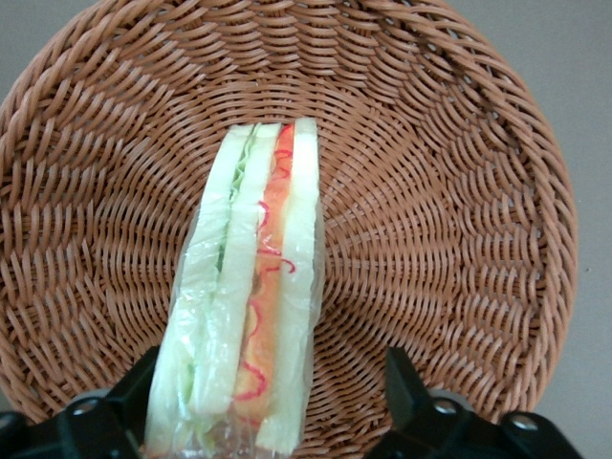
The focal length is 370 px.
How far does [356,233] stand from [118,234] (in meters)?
0.141

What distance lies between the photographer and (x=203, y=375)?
112 mm

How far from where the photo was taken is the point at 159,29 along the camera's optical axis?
0.568 feet

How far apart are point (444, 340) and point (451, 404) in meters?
0.125

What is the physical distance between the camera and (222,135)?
0.692ft

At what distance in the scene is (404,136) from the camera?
21.1 centimetres

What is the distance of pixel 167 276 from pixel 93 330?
54 mm

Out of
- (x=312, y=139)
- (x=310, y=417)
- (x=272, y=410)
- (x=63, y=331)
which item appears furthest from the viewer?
(x=310, y=417)

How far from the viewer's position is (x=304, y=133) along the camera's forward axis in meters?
0.158

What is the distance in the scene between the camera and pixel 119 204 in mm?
216

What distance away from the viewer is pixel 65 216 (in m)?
0.205

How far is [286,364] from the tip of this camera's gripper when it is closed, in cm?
4.8

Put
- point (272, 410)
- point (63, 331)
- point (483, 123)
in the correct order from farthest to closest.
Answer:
point (63, 331) → point (483, 123) → point (272, 410)

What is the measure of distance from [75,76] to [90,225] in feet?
0.273

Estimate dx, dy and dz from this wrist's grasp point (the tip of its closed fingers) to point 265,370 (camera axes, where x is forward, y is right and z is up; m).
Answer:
(-0.049, -0.001, 0.010)

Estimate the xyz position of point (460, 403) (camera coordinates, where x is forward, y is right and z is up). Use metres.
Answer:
(0.107, 0.044, -0.049)

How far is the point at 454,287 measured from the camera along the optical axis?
0.718 feet

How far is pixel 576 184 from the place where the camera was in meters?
0.227

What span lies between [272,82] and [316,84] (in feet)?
0.081

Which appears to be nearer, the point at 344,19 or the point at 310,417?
the point at 344,19

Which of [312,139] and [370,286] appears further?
[370,286]

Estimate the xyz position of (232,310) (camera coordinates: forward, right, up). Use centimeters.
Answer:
(11.8, -2.4, -2.4)

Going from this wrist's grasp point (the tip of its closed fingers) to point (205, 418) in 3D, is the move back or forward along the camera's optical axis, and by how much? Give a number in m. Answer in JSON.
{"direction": "back", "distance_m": 0.054}

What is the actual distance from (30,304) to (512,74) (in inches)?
10.42

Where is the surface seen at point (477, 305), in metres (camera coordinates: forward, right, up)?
(0.210, 0.096, -0.040)

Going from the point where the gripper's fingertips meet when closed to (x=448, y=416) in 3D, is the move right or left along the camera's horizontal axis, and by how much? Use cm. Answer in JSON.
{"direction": "right", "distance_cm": 5.0}

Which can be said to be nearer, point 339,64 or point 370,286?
point 339,64
